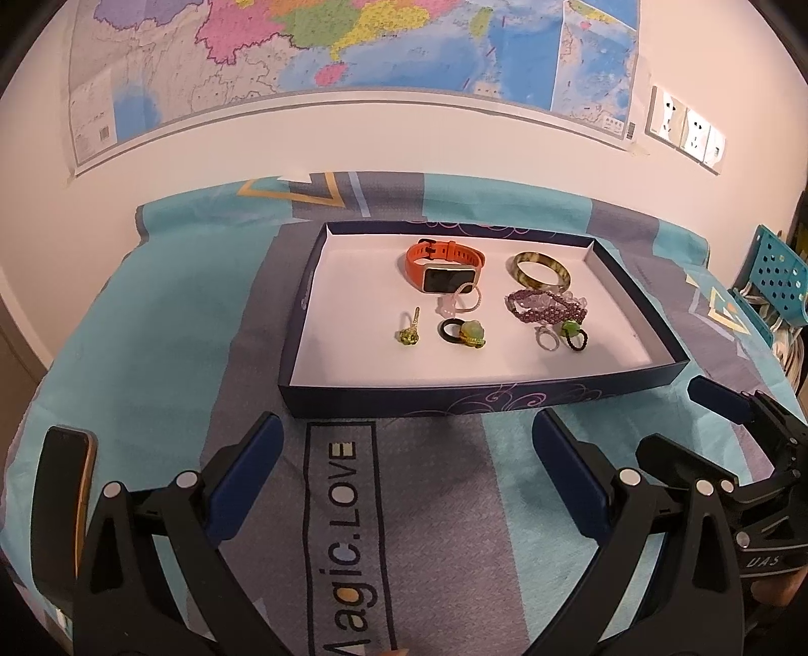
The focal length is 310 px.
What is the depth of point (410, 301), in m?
0.244
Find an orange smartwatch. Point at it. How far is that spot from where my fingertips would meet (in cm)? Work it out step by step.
Where the fingertips would meet: pixel (406, 406), depth ~ 13.1 cm
Orange smartwatch: pixel (442, 276), depth ~ 24.2 cm
Ahead = object depth - fingertip depth = 24.2 - 13.1 = 11.1 cm
Right of the fingertips ~ 2.8 cm
Down from the fingertips ~ -7.3 cm
Distance = sqrt(ahead**2 + right**2 + down**2) = sqrt(11.1**2 + 2.8**2 + (-7.3)**2) = 13.6 cm
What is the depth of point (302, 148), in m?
0.328
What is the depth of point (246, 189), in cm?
33.6
